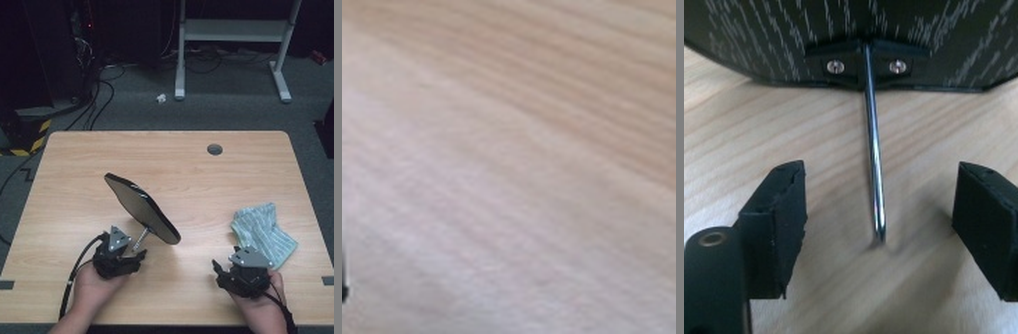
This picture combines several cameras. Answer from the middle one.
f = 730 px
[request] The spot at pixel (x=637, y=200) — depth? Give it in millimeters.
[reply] 150
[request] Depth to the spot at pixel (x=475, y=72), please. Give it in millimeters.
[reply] 164
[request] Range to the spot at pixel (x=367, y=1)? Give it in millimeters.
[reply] 172
